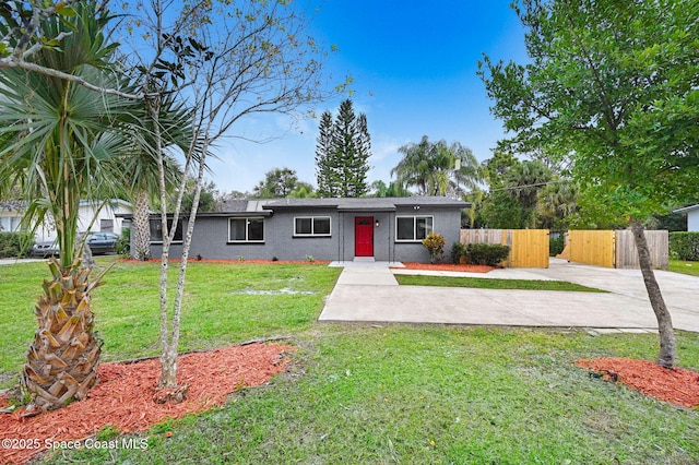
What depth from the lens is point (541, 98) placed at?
3191mm

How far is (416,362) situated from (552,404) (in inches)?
47.1

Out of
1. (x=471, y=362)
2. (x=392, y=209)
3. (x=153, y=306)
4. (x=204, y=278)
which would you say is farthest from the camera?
(x=392, y=209)

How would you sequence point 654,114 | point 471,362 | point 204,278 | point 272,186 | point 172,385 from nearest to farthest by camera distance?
point 654,114, point 172,385, point 471,362, point 204,278, point 272,186

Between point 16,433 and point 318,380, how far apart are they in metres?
2.11

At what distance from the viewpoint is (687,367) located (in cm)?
320

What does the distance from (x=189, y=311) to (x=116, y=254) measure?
610 inches

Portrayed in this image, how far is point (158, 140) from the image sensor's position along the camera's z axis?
2.52 meters

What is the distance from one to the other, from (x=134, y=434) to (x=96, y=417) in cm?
41

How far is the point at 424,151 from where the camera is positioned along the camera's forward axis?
22828 mm

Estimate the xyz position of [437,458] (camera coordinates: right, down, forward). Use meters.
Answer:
(0.55, 1.41, 1.84)

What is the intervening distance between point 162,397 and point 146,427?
0.30 metres

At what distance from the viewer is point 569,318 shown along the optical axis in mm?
5031

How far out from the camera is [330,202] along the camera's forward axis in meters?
15.1

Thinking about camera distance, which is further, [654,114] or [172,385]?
[172,385]

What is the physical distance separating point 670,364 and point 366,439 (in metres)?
3.32

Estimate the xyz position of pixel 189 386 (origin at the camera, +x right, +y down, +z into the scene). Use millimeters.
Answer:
(-1420, 1371, 2635)

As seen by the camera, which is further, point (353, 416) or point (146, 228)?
point (146, 228)

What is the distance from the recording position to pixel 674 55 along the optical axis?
226cm

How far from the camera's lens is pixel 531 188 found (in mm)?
19125

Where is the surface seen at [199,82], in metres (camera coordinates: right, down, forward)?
(-1.39, -1.39, 2.74)

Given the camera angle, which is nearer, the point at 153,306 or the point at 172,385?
the point at 172,385

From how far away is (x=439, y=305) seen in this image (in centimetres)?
574
